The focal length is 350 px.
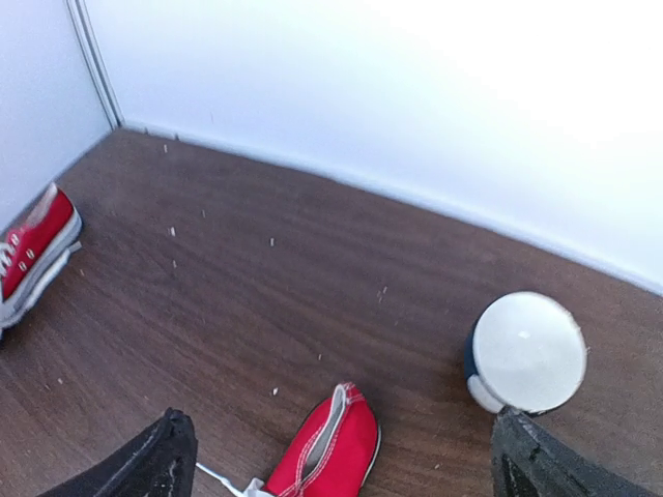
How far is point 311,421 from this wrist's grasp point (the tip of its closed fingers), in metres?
0.16

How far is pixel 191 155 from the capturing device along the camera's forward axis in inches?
21.13

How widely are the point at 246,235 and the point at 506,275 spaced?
1.043ft

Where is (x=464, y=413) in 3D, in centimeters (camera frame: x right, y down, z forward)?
(11.7, 15.4, 28.4)

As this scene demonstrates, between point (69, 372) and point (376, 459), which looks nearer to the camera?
point (376, 459)

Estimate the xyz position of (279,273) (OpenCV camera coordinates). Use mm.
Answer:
(-64, 31, 387)

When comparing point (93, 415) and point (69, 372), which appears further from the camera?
point (69, 372)

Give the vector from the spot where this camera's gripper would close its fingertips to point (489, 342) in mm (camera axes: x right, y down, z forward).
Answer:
(128, 27, 180)

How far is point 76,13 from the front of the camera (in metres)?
0.45

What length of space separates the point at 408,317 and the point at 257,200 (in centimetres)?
25.2

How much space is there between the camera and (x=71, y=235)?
0.41 meters

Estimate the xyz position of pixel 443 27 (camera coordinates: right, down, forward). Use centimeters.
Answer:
(11.1, -22.8, 30.6)

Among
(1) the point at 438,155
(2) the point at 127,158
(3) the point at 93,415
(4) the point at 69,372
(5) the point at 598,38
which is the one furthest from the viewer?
(2) the point at 127,158

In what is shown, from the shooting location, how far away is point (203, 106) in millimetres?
526

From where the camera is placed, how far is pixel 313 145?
19.33 inches

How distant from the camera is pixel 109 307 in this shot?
0.35 metres

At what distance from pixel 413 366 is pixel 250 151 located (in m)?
0.40

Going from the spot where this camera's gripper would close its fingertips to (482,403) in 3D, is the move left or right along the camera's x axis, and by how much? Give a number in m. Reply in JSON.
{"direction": "right", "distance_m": 0.120}

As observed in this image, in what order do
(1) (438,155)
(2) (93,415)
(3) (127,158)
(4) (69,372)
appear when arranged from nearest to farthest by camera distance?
(2) (93,415) < (4) (69,372) < (1) (438,155) < (3) (127,158)

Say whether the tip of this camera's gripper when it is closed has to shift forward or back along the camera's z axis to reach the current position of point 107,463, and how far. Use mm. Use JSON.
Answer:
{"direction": "back", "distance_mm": 34}

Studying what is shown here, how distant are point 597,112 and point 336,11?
310 millimetres

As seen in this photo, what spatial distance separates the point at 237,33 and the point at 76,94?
434 millimetres

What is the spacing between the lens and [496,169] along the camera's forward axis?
15.46 inches

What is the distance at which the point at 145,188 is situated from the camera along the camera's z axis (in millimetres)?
486

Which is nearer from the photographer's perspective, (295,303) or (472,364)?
(472,364)

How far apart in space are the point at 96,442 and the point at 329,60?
0.50 m

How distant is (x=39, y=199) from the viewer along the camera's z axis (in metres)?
0.49
